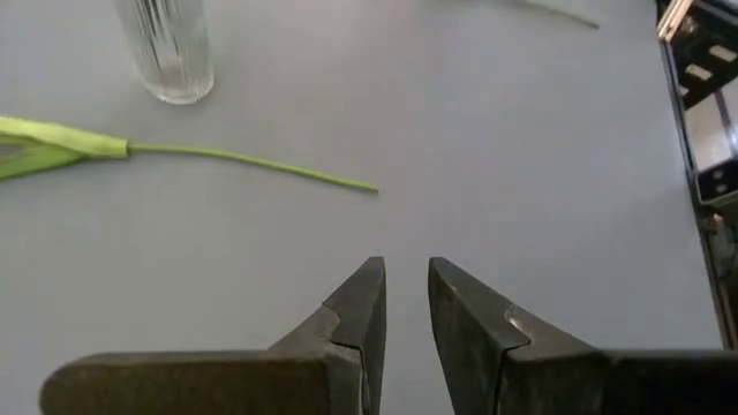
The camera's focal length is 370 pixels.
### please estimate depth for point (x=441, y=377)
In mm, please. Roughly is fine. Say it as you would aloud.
Two hundred forty-nine millimetres.

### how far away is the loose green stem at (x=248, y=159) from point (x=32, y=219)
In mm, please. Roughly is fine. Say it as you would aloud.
One hundred thirty-three millimetres.

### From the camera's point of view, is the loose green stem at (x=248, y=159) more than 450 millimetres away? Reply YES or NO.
NO.

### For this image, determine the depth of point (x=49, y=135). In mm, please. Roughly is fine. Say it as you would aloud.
Two hundred thirty-three millimetres.

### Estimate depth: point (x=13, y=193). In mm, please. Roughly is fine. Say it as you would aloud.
Two hundred twenty-five millimetres.

